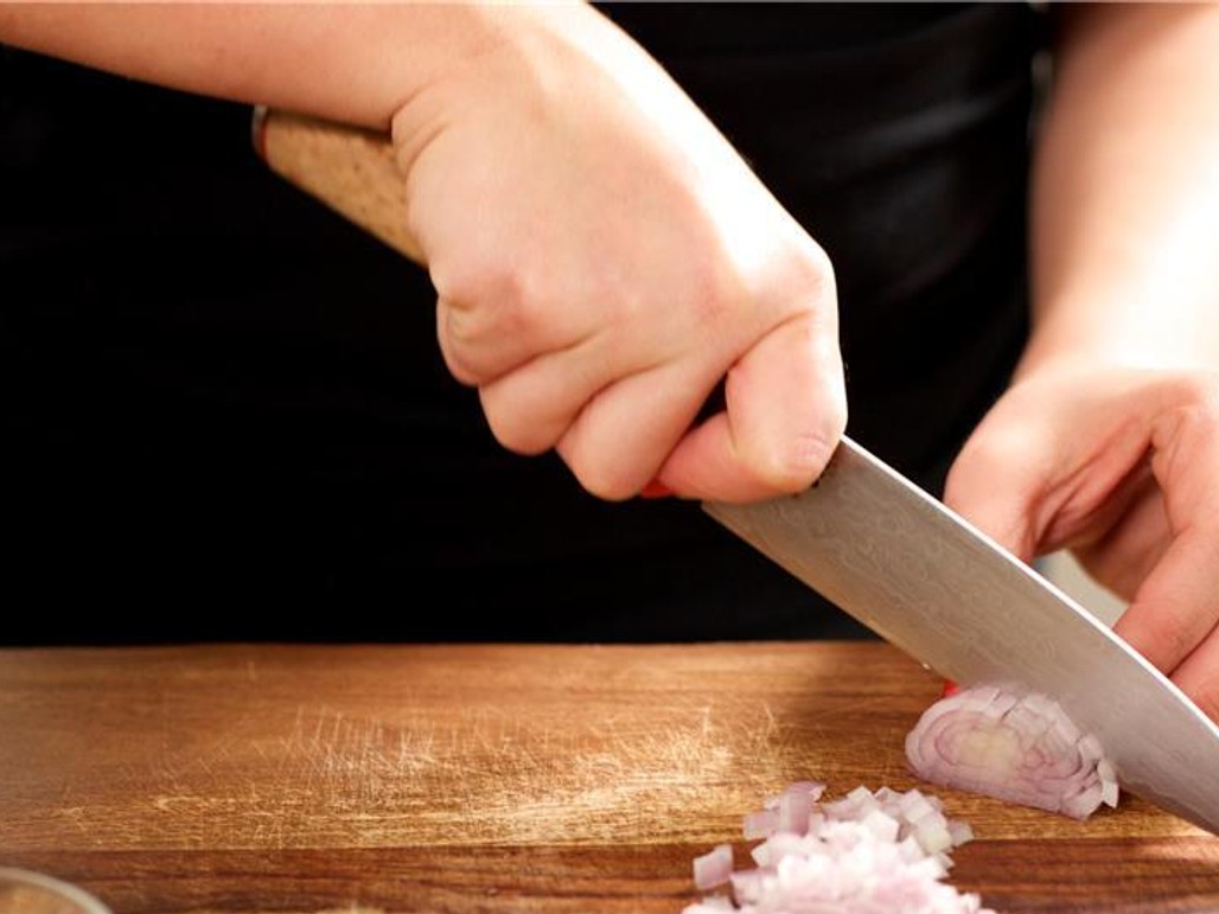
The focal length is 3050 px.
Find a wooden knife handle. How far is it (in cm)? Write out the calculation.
Location: (340, 171)
Endpoints: (255, 110), (423, 254)
Apparent span = sqrt((423 - 255)^2 + (254 - 110)^2) = 221 px
True span: about 5.7 cm
Depth = focal length * true span / apparent span = 3050 * 5.7 / 221 = 78.7 cm
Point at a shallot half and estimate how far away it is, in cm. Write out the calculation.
Location: (1013, 752)
Endpoints: (916, 726), (1118, 784)
Apparent span = sqrt((1118 - 916)^2 + (784 - 726)^2) = 210 px
True span: about 5.2 cm
Depth = focal length * true span / apparent span = 3050 * 5.2 / 210 = 75.5 cm
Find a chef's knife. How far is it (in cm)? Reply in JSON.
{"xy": [913, 570], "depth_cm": 75.4}
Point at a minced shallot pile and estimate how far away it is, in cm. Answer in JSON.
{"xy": [849, 902], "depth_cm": 69.0}
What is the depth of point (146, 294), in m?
0.924
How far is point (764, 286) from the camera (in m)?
0.726
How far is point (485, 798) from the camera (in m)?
0.754
